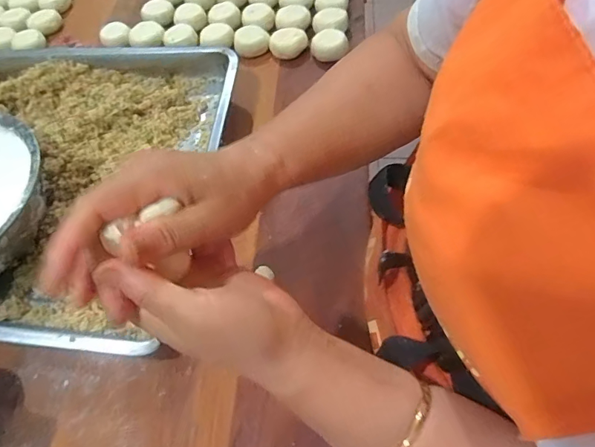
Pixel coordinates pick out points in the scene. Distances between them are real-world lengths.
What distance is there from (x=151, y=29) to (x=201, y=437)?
563 millimetres

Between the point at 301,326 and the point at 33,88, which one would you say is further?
the point at 33,88

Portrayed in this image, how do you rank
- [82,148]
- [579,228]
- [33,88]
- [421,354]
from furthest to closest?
[33,88], [82,148], [421,354], [579,228]

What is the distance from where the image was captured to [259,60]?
25.52 inches

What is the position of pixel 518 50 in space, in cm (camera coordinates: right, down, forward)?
(8.6, -6.7, 17.7)

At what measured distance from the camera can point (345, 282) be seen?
1.513 ft

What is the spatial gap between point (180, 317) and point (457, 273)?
0.140 m

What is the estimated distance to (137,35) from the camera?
66.1 cm

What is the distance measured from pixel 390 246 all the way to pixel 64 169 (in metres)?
0.380

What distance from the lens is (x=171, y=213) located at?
0.821 feet

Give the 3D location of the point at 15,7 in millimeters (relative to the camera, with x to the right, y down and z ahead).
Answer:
(-475, -364, 730)

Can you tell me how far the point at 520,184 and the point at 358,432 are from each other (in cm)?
16.8

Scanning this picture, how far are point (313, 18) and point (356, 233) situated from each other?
353 mm

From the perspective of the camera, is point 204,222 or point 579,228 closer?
point 579,228

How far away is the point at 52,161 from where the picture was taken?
20.10 inches

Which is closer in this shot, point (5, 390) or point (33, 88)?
point (5, 390)

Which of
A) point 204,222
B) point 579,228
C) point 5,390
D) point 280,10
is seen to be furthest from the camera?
point 280,10

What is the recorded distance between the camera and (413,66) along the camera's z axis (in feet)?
1.205

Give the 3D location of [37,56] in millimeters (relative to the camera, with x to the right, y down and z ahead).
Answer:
(-366, -235, 614)

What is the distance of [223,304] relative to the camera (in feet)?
0.808

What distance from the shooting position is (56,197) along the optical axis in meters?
0.513

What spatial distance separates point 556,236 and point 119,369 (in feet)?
1.276

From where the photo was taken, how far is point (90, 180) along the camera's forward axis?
53.0 cm
